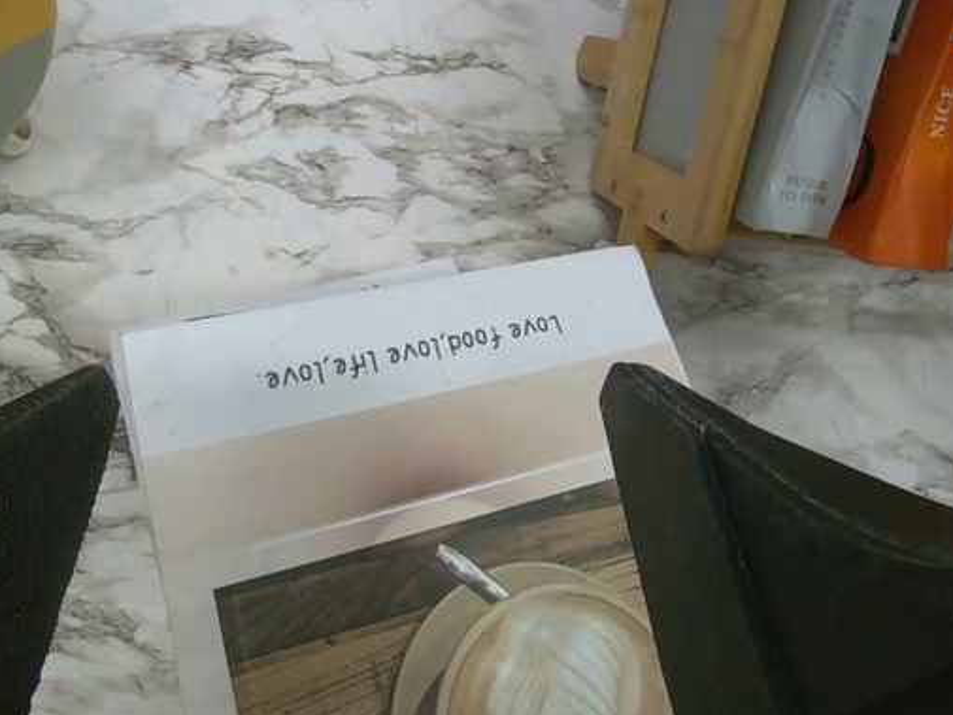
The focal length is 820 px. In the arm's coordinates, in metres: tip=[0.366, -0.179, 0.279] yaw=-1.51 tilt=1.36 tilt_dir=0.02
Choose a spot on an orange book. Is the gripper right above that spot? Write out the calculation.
Orange book: at (948, 53)
Where the gripper would land: (314, 474)
Error right in the image: about 0.245 m
Error up in the image: about 0.176 m
Image right, in the arm's axes = (cos(yaw), sin(yaw)) = (cos(-1.51), sin(-1.51)) = (0.061, -0.998)
Image up, in the arm's axes = (-sin(yaw), cos(yaw)) = (0.998, 0.061)
Move = error right * image right + error up * image up = 0.245 * (0.061, -0.998) + 0.176 * (0.998, 0.061) = (0.191, -0.234) m
Goal = tip + move = (0.366, -0.179) + (0.191, -0.234) = (0.557, -0.413) m
Length of the move = sqrt(0.191^2 + (-0.234)^2) = 0.302 m
Lined up (within 0.02 m)? 0.302 >= 0.02, so no
